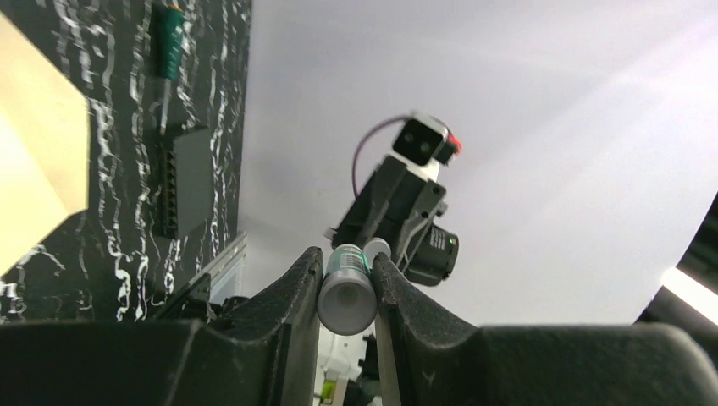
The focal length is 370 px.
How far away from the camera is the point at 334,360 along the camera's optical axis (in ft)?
2.00

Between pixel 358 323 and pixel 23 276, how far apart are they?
37.8 centimetres

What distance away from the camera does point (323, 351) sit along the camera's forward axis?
24.05 inches

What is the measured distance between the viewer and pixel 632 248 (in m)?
0.80

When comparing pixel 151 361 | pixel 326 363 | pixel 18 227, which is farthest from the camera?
pixel 326 363

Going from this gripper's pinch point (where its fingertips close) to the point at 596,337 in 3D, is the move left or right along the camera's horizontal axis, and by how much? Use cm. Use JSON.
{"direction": "right", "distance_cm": 2.4}

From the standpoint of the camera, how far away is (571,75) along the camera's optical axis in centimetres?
71.3

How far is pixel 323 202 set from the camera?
34.06 inches

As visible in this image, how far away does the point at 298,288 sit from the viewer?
0.313ft

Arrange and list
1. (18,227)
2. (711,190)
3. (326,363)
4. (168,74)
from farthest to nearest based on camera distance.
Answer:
(711,190), (326,363), (168,74), (18,227)

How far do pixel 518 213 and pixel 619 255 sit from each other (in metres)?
0.25

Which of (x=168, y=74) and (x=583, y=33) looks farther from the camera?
(x=583, y=33)

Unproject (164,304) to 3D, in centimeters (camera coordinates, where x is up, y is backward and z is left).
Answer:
(-16.3, -60.1, 31.1)

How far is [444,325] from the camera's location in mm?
69

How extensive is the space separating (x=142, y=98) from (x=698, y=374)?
53.2 cm

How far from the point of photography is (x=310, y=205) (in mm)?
870

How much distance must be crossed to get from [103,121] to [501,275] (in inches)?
32.11

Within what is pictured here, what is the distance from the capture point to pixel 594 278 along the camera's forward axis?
0.83 meters

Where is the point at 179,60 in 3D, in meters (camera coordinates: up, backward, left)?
(0.192, -0.477, 0.228)

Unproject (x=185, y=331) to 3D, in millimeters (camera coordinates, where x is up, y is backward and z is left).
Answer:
(-12, -35, 16)

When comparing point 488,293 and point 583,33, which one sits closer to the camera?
point 583,33

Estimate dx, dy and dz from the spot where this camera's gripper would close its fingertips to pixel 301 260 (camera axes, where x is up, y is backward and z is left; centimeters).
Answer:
(0.0, 2.9, 1.4)

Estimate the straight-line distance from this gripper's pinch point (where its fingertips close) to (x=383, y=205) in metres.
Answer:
0.16

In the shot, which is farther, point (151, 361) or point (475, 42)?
point (475, 42)

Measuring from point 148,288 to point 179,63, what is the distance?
1.087 feet

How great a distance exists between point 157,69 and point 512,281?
2.691ft

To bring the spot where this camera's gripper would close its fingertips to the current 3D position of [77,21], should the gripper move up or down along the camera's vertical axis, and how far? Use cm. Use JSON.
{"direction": "up", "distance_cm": 19.3}
